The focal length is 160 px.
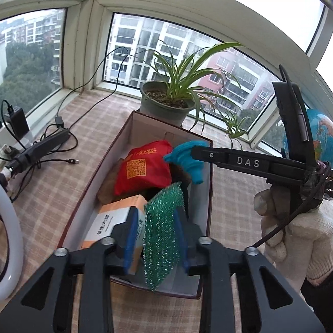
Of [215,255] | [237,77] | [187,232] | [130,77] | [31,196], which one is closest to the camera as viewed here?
[215,255]

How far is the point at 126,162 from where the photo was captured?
27.8 centimetres

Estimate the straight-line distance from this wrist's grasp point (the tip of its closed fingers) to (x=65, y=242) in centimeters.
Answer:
12.6

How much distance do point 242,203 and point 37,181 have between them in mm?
506

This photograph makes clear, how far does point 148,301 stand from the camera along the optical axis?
195 millimetres

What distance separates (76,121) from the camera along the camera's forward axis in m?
0.376

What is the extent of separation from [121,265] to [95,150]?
0.329m

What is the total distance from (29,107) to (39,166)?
0.212m

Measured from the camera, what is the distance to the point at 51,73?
12.86 inches

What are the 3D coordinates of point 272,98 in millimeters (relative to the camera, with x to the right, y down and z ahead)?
(404, -255, 454)

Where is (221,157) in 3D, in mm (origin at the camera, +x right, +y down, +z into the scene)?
(51, -9, 141)

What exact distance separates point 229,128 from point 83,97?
0.497 metres

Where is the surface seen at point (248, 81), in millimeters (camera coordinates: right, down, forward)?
(289, -294, 437)

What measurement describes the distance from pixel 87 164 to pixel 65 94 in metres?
0.304

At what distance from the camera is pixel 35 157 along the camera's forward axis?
0.211m

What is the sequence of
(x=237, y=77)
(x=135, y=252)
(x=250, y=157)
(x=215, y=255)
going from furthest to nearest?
(x=237, y=77) > (x=135, y=252) > (x=250, y=157) > (x=215, y=255)

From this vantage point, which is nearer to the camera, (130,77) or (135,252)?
(135,252)

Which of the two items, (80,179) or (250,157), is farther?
(80,179)

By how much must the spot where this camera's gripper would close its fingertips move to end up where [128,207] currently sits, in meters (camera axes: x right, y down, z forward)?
(-0.043, 0.017, 0.075)

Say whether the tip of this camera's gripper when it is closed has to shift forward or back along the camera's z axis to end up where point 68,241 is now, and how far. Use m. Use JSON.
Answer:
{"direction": "forward", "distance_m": 0.027}

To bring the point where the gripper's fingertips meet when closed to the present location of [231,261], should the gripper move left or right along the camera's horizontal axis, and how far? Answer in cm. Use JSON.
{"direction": "right", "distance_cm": 4.3}

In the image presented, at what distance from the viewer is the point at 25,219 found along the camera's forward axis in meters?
0.196

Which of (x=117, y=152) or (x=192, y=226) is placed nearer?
(x=192, y=226)

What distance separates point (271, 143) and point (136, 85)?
63.0 cm

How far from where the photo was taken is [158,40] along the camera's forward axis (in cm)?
37.9

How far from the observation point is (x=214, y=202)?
36.5 centimetres

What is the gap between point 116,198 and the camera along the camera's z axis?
263 mm
